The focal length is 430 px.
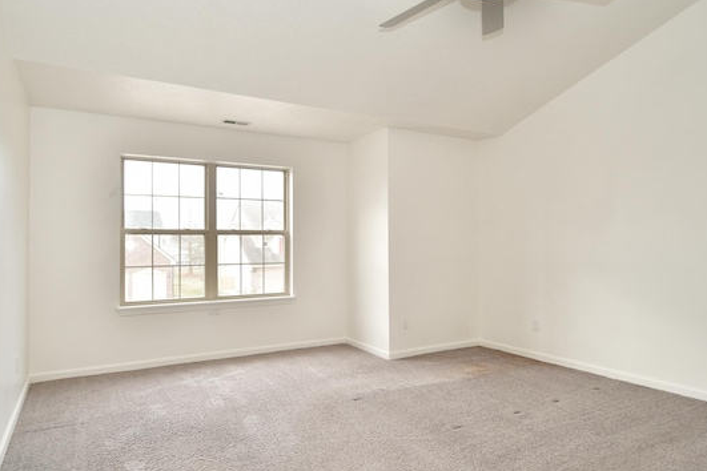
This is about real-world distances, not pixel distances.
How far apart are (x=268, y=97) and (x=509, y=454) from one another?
312 cm

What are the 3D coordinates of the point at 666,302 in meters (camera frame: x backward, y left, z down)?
(-3.71, -2.58, 0.56)

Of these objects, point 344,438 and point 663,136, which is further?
point 663,136

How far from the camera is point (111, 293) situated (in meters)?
3.98

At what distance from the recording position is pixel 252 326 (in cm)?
467

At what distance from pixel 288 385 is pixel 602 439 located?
7.60ft

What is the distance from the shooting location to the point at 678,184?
367 centimetres

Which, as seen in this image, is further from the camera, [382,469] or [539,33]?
[539,33]

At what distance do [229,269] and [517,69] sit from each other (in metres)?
3.44

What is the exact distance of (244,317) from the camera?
15.2 feet

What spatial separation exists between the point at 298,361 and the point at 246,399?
3.66 feet

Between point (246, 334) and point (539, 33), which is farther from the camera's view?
point (246, 334)

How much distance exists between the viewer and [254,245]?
483 centimetres

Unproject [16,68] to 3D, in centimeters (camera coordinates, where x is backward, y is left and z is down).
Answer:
(-290, 231, -114)

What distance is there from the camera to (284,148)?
491cm

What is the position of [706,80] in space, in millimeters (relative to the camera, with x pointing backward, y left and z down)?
(-3554, -2737, -1201)

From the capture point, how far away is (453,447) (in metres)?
2.60

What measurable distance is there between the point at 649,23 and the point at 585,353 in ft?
9.60

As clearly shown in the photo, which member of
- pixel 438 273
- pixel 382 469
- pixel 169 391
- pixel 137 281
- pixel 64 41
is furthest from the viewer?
pixel 438 273

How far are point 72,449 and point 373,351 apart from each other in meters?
2.98

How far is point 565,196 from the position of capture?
443 centimetres

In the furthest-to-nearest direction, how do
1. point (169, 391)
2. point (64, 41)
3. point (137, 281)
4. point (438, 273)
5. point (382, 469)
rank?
point (438, 273) → point (137, 281) → point (169, 391) → point (64, 41) → point (382, 469)

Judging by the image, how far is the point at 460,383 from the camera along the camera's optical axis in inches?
150
